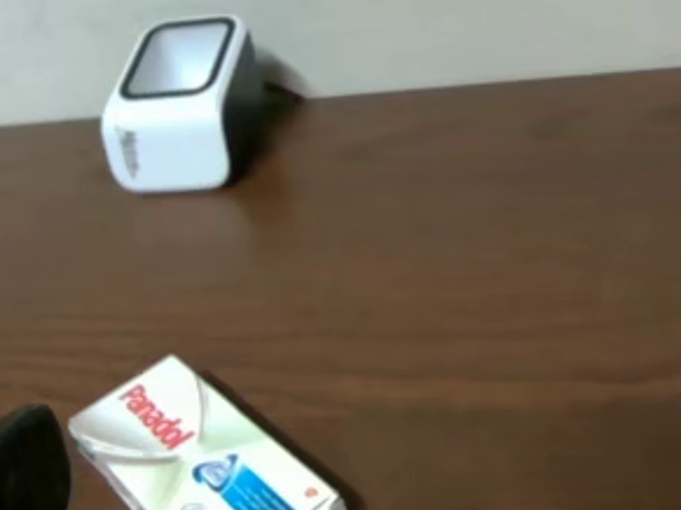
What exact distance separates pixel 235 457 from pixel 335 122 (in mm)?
334

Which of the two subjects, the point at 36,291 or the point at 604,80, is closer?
the point at 36,291

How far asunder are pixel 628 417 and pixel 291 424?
141 millimetres

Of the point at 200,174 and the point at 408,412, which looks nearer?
the point at 408,412

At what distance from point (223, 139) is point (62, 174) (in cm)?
16.4

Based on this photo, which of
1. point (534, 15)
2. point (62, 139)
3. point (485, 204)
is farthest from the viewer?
point (62, 139)

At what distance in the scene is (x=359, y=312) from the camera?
389mm

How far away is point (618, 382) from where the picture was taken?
1.026ft

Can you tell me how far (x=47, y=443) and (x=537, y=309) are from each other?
29.3cm

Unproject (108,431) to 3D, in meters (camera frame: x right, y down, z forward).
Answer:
(-0.091, 0.070, 0.322)

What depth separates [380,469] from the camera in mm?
307

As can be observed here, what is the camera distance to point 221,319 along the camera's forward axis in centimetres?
40.9

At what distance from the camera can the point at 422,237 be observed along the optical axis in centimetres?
43.0

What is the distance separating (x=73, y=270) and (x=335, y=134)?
201mm

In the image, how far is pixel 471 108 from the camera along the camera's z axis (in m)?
0.56

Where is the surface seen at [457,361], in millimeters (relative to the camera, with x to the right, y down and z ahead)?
(54, 48, 345)

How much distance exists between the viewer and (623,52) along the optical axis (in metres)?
0.55

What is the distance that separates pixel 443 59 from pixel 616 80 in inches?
5.30

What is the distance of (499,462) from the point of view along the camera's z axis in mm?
295

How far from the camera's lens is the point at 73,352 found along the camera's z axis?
41.4cm

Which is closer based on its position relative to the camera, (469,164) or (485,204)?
(485,204)

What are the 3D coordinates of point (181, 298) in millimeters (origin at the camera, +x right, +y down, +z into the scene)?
(-85, 23, 433)

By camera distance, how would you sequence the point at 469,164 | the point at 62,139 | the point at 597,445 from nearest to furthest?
the point at 597,445, the point at 469,164, the point at 62,139
